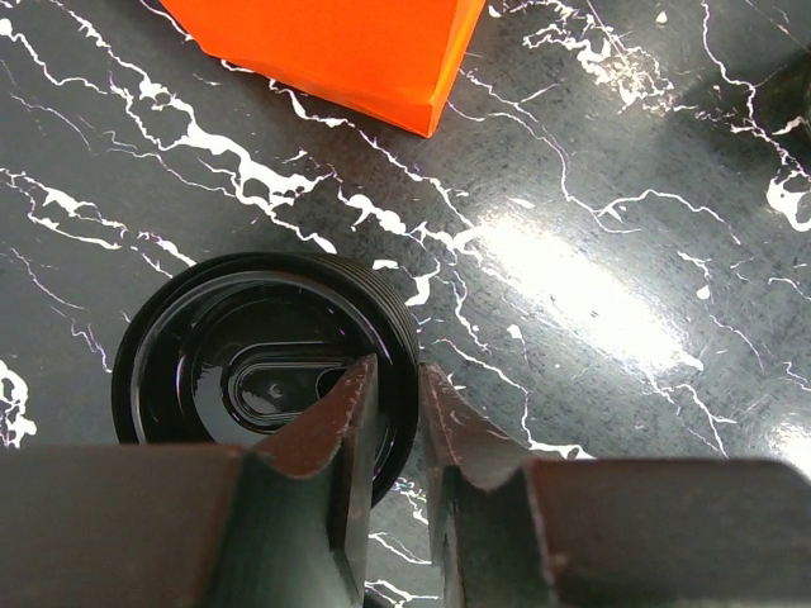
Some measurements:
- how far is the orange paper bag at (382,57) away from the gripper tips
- About 9.5 centimetres.
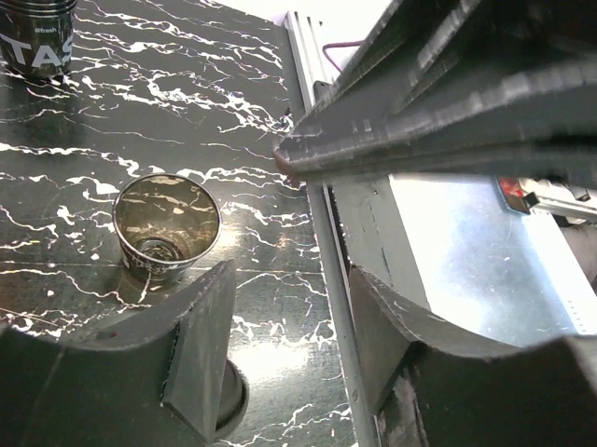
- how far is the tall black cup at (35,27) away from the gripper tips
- About 39.6 centimetres.
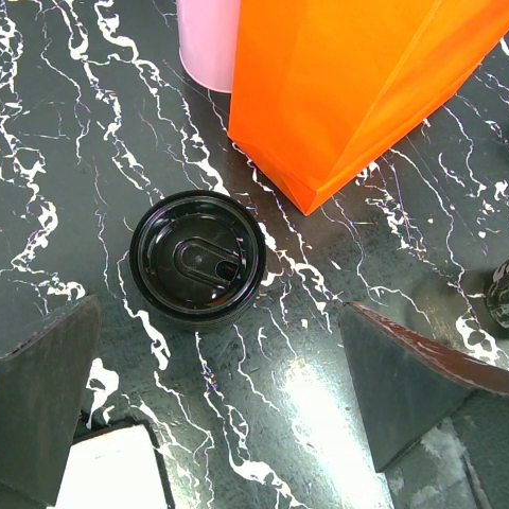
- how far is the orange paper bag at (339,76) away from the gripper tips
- About 15.6 centimetres.
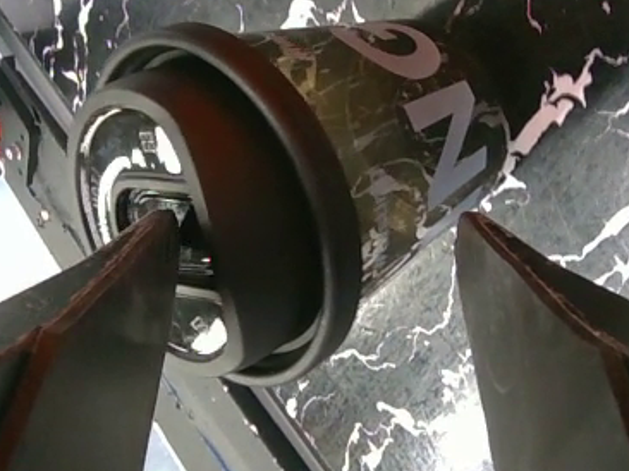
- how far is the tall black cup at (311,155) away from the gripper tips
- About 2.3 centimetres.
